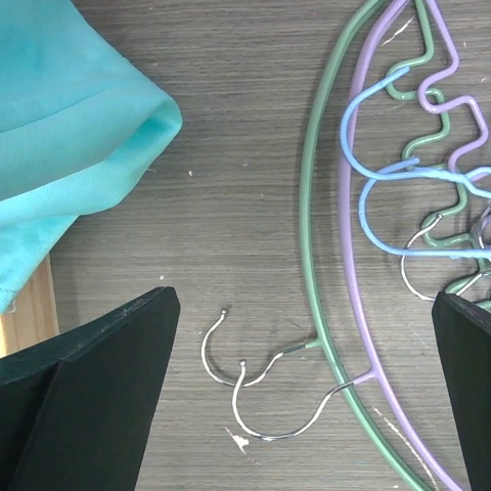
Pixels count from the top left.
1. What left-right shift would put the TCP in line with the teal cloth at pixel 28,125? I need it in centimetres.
left: 8.7
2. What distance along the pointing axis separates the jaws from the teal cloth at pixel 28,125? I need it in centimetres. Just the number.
3.7
